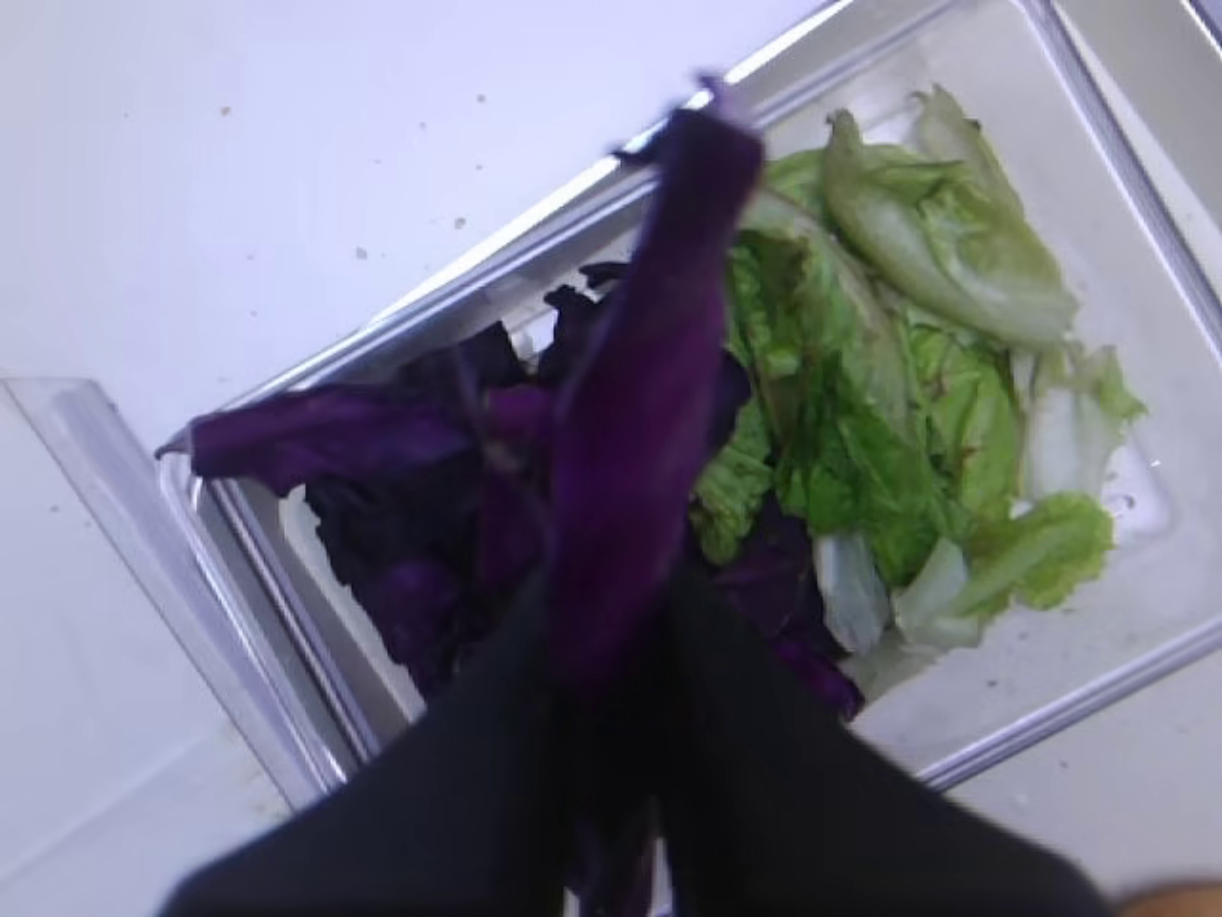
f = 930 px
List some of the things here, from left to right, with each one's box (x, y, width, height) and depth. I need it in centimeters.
1. clear plastic tray: [202, 0, 1020, 785]; 22.3 cm
2. green lettuce leaf: [689, 397, 84, 168]; 21.6 cm
3. green lettuce leaf: [731, 191, 218, 395]; 20.2 cm
4. green lettuce leaf: [762, 149, 67, 76]; 20.6 cm
5. green lettuce leaf: [813, 533, 79, 120]; 21.0 cm
6. green lettuce leaf: [823, 111, 254, 239]; 20.0 cm
7. green lettuce leaf: [838, 629, 103, 74]; 21.4 cm
8. green lettuce leaf: [892, 493, 221, 157]; 20.5 cm
9. green lettuce leaf: [909, 325, 114, 197]; 21.1 cm
10. green lettuce leaf: [915, 86, 108, 128]; 21.5 cm
11. green lettuce leaf: [1023, 344, 123, 155]; 21.4 cm

